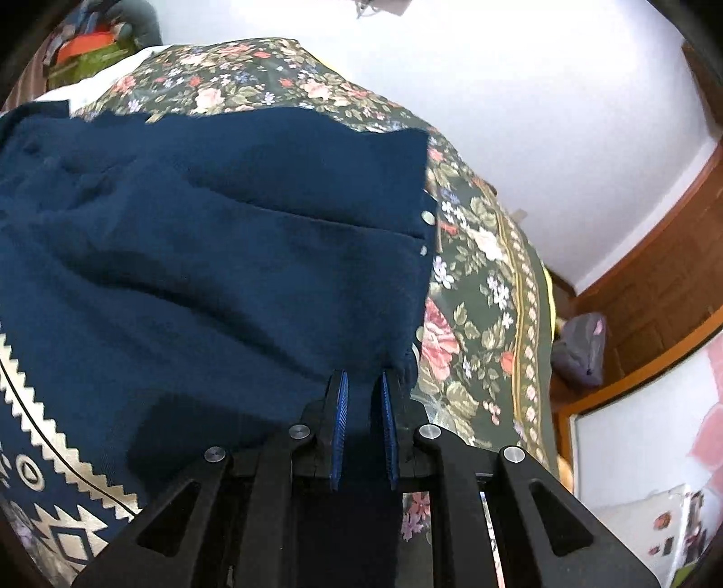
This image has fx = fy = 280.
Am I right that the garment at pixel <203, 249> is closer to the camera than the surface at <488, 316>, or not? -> Yes.
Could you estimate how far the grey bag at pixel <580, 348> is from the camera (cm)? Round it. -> Close to 103 cm.
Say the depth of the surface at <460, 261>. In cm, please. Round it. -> 22 cm.
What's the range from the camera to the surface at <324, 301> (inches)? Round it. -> It's about 5 in away.
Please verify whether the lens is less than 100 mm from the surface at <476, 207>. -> No.
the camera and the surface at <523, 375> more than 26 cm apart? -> No.
